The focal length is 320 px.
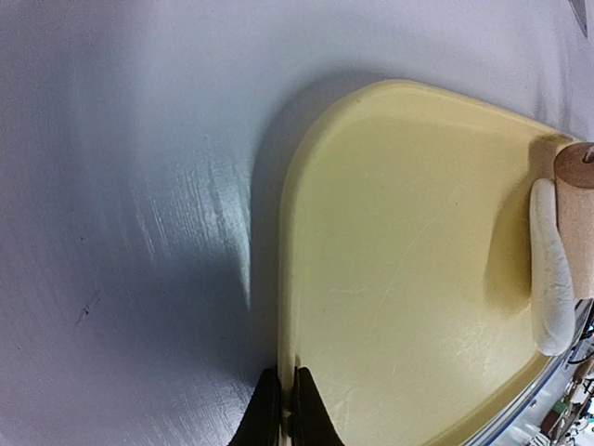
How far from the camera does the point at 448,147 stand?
0.332 feet

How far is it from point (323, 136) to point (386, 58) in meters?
0.034

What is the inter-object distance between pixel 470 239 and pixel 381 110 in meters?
0.071

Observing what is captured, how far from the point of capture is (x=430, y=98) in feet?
0.297

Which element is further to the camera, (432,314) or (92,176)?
(432,314)

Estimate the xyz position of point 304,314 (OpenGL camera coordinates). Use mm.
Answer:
(5, -29, -92)

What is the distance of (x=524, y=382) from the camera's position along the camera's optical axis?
196 millimetres

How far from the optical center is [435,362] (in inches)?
5.11

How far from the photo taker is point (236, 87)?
70mm

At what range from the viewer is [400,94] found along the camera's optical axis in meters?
0.086

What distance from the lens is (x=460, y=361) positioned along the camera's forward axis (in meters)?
0.141

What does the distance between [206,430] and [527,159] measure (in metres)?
0.185

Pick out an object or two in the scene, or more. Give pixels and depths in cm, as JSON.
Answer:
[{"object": "dough", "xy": [551, 279], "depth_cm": 11.7}]

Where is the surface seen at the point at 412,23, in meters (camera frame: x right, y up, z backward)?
(0.040, 0.063, -0.085)

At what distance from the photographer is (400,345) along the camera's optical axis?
0.377 feet

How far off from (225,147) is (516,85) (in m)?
0.139

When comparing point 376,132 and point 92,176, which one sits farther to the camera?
point 376,132

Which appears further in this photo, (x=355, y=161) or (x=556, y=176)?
(x=556, y=176)
